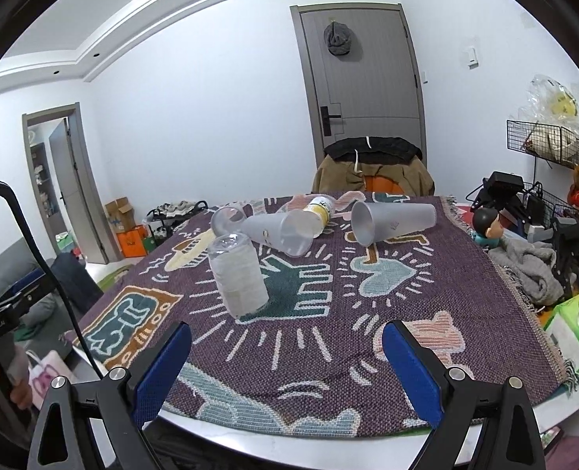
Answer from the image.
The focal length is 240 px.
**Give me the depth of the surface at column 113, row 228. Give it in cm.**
Maybe 232.1 centimetres.

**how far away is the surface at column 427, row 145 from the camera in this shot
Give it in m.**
I'd estimate 1.560 metres.

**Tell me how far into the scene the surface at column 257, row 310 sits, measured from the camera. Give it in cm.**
Depth: 32.9 centimetres.

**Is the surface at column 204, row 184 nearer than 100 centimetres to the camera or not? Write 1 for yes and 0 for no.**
0

